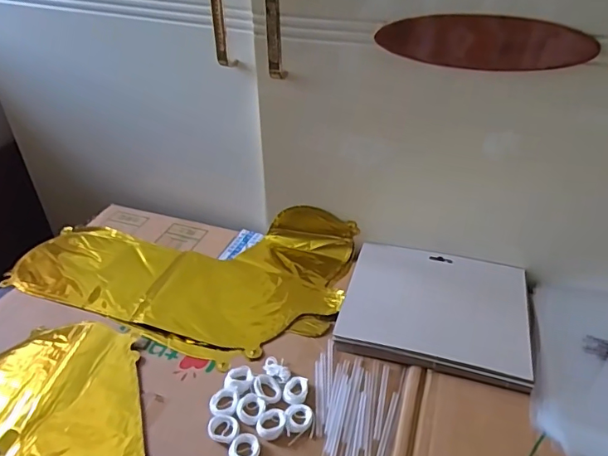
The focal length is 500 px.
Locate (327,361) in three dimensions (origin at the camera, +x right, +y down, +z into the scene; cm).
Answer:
(2.3, 13.6, 50.4)

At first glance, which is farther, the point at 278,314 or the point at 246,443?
the point at 278,314

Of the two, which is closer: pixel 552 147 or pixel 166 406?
pixel 166 406

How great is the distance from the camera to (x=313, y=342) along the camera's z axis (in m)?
0.530

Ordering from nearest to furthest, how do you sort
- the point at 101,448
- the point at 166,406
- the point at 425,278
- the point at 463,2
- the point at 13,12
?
1. the point at 101,448
2. the point at 166,406
3. the point at 425,278
4. the point at 13,12
5. the point at 463,2

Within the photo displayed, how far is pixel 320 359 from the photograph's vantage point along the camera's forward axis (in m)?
0.508

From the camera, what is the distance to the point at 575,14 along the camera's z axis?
3.311ft

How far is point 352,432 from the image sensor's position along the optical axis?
1.451 feet

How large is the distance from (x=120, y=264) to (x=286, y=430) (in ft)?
1.064

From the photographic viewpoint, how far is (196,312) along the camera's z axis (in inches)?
22.04

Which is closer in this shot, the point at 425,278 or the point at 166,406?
the point at 166,406

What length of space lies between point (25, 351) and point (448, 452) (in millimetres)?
424

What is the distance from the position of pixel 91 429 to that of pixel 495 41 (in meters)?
0.510

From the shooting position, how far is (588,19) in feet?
3.302

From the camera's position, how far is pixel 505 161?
0.701 m

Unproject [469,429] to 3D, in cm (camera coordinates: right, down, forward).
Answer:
(14.9, 18.1, 44.9)

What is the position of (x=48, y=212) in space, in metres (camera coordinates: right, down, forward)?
(-0.482, -0.029, 0.938)

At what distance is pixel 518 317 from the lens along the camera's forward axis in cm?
52.9

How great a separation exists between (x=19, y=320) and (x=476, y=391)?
487 mm

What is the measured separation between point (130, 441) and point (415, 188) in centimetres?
50.4

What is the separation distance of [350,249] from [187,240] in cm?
22.1

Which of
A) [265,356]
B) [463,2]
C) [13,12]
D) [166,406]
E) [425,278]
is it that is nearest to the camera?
[166,406]

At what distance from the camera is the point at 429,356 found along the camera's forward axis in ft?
1.674
